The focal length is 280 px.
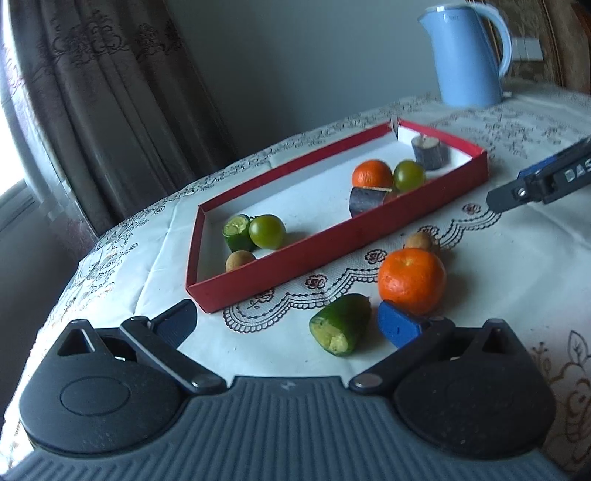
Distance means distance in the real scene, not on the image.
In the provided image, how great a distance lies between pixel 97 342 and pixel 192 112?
1242 mm

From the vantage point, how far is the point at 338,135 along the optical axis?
1.703ft

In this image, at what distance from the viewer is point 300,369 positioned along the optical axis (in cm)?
15.6

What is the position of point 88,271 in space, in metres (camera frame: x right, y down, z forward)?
(-0.416, 0.074, 0.459)

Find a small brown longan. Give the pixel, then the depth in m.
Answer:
[419,241], 0.177 m

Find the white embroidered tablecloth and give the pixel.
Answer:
[525,259]

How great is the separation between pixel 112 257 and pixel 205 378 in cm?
49.9

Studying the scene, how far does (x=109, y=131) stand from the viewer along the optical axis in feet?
2.19

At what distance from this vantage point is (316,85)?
1.06 m

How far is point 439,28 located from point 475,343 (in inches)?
23.98

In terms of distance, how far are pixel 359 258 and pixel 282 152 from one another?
1.219 feet

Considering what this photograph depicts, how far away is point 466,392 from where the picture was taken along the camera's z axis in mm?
48

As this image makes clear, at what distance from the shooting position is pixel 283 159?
50.0cm

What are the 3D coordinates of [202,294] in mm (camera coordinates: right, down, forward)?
(-70, 48, 215)

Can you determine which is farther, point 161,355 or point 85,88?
point 85,88

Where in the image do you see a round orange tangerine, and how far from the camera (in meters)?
(412, 281), 0.143 meters

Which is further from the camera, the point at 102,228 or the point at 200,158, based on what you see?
the point at 200,158

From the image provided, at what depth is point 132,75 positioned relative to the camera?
0.73 metres

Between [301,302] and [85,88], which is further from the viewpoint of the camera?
[85,88]

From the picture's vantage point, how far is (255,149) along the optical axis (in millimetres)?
1301
